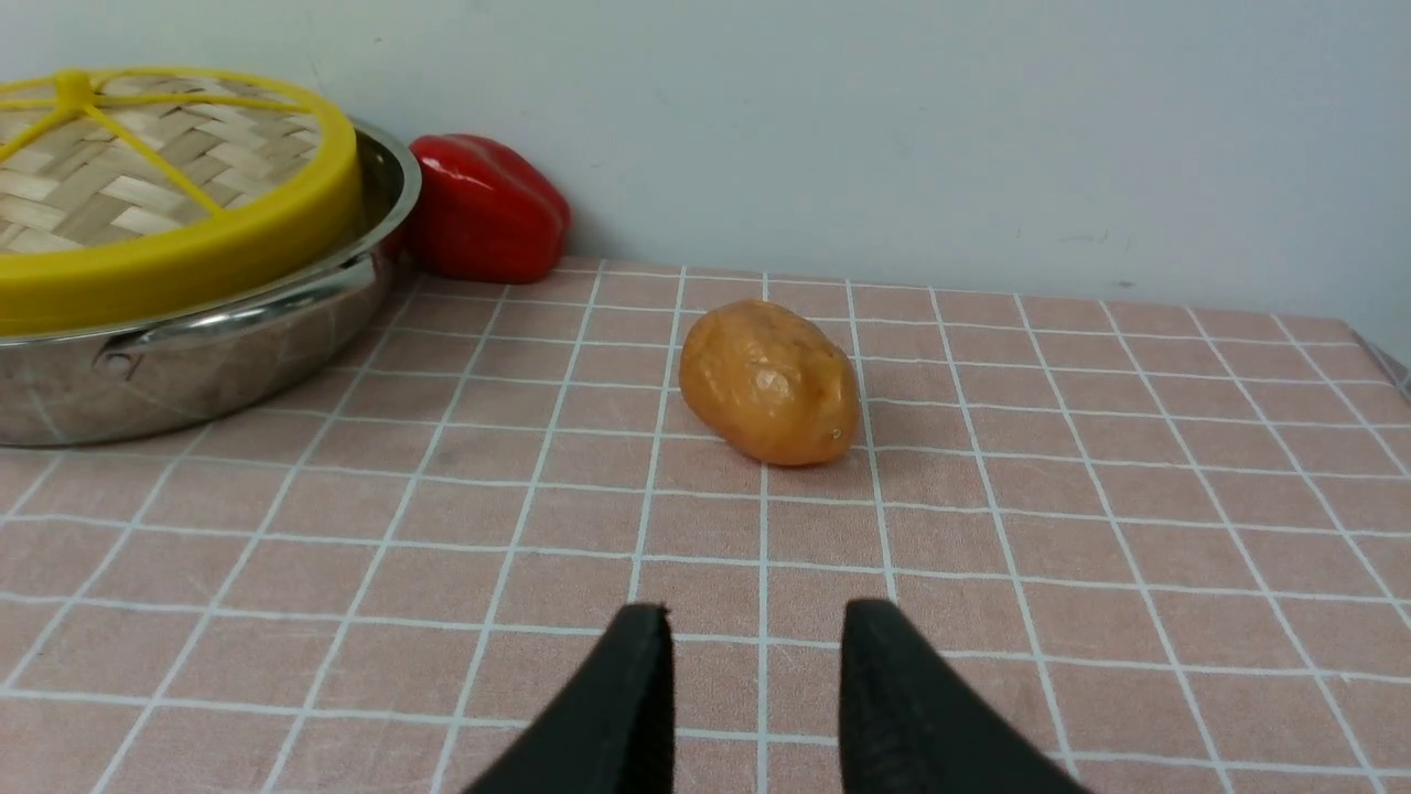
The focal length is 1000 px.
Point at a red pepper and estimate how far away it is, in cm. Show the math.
Pixel: (487, 224)
Edge pixels: (486, 281), (492, 140)
Apparent size = √((492 - 486)² + (281 - 140)²) = 141 px
Real size ≈ 7.7 cm
Distance = focal length × real size / apparent size = 1000 × 7.7 / 141 = 54.6 cm
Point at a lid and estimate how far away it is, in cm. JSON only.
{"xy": [179, 169], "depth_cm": 42.8}
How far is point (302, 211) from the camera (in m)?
0.427
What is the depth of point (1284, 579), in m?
0.389
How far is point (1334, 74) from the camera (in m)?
0.510
